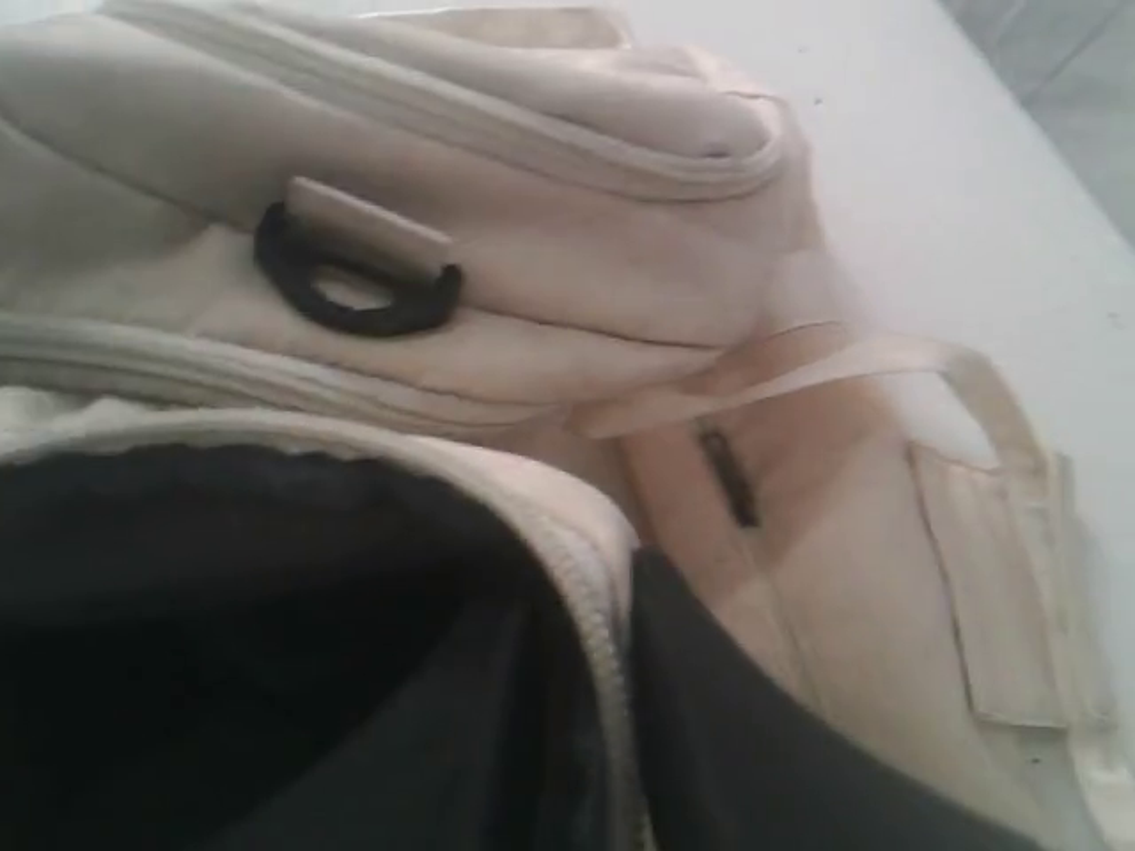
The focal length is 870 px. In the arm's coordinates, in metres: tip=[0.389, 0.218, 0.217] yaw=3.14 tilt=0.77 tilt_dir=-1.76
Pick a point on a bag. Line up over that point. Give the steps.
Bag: pixel (474, 300)
Where the gripper would land: (454, 705)
Offset right in the picture ≈ -0.010 m (measured parallel to the ground, though from here the point appears right of the landing spot)
Offset up in the picture ≈ 0.095 m
Picture right, in the arm's axes = (cos(yaw), sin(yaw)) = (cos(3.14), sin(3.14)) = (-1.000, 0.002)
Picture up, in the arm's axes = (-sin(yaw), cos(yaw)) = (-0.002, -1.000)
Move = offset right * picture right + offset up * picture up = -0.010 * (-1.000, 0.002) + 0.095 * (-0.002, -1.000) = (0.010, -0.095) m
Target = tip + move = (0.389, 0.218) + (0.010, -0.095) = (0.399, 0.123) m
Distance to move = sqrt(0.010^2 + (-0.095)^2) = 0.096 m
Lined up already (within 0.02 m)? 0.096 >= 0.02, so no
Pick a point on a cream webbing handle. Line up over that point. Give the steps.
Cream webbing handle: pixel (967, 371)
Where the gripper would land: (454, 705)
Offset right in the picture ≈ 0.179 m
Offset up in the picture ≈ 0.120 m
Picture right, in the arm's axes = (cos(yaw), sin(yaw)) = (cos(3.14), sin(3.14)) = (-1.000, 0.002)
Picture up, in the arm's axes = (-sin(yaw), cos(yaw)) = (-0.002, -1.000)
Move = offset right * picture right + offset up * picture up = 0.179 * (-1.000, 0.002) + 0.120 * (-0.002, -1.000) = (-0.179, -0.120) m
Target = tip + move = (0.389, 0.218) + (-0.179, -0.120) = (0.210, 0.098) m
Distance to move = sqrt((-0.179)^2 + (-0.120)^2) = 0.216 m
Lined up already (within 0.02 m)? 0.216 >= 0.02, so no
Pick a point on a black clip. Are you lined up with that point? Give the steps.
Black clip: pixel (289, 257)
Where the gripper would land: (454, 705)
Offset right in the picture ≈ -0.055 m
Offset up in the picture ≈ 0.094 m
Picture right, in the arm's axes = (cos(yaw), sin(yaw)) = (cos(3.14), sin(3.14)) = (-1.000, 0.002)
Picture up, in the arm's axes = (-sin(yaw), cos(yaw)) = (-0.002, -1.000)
Move = offset right * picture right + offset up * picture up = -0.055 * (-1.000, 0.002) + 0.094 * (-0.002, -1.000) = (0.055, -0.094) m
Target = tip + move = (0.389, 0.218) + (0.055, -0.094) = (0.444, 0.124) m
Distance to move = sqrt(0.055^2 + (-0.094)^2) = 0.109 m
Lined up (within 0.02 m)? 0.109 >= 0.02, so no
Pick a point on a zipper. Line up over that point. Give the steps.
Zipper: pixel (380, 89)
Where the gripper would land: (454, 705)
Offset right in the picture ≈ -0.038 m
Offset up in the picture ≈ 0.129 m
Picture right, in the arm's axes = (cos(yaw), sin(yaw)) = (cos(3.14), sin(3.14)) = (-1.000, 0.002)
Picture up, in the arm's axes = (-sin(yaw), cos(yaw)) = (-0.002, -1.000)
Move = offset right * picture right + offset up * picture up = -0.038 * (-1.000, 0.002) + 0.129 * (-0.002, -1.000) = (0.038, -0.129) m
Target = tip + move = (0.389, 0.218) + (0.038, -0.129) = (0.427, 0.089) m
Distance to move = sqrt(0.038^2 + (-0.129)^2) = 0.134 m
Lined up already (within 0.02 m)? 0.134 >= 0.02, so no
